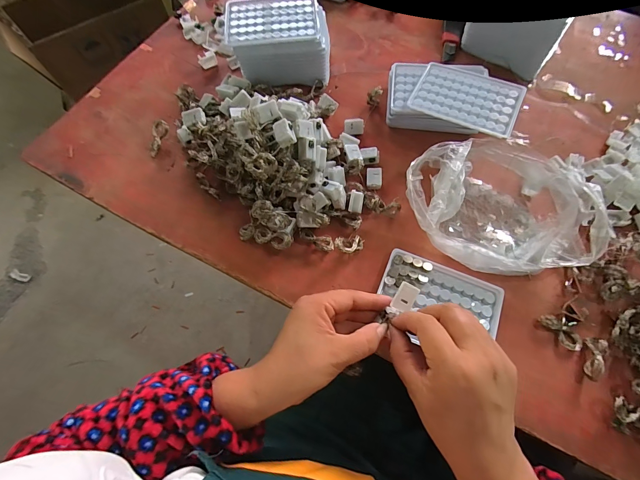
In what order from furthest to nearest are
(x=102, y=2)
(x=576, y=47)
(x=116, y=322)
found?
(x=102, y=2) > (x=116, y=322) > (x=576, y=47)

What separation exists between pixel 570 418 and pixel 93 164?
2.100ft

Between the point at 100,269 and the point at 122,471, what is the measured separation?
879mm

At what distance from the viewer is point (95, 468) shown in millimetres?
208

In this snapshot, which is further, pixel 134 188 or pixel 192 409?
pixel 134 188

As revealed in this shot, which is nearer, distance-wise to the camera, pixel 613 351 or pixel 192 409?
pixel 192 409

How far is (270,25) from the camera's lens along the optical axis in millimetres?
443

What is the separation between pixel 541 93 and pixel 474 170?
7.50 inches

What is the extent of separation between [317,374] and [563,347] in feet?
0.901

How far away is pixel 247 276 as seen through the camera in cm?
37.5

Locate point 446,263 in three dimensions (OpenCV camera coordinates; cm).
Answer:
(15.2, 2.9, 37.2)

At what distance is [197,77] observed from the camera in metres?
0.500

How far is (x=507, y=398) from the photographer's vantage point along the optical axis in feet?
0.752

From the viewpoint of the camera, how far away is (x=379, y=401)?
38.8cm

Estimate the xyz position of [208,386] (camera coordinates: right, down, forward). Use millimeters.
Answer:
(-89, 118, 258)

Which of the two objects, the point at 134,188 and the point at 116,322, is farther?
the point at 116,322

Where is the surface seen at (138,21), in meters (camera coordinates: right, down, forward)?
(-0.536, -0.651, 0.969)

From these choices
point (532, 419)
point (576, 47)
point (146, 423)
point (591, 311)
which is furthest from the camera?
point (576, 47)

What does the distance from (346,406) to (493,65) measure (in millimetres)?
550

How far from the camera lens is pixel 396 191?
0.408m

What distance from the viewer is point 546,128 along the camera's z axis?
44.1 centimetres

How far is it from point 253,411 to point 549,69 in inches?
24.77

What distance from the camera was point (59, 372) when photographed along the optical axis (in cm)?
84.4
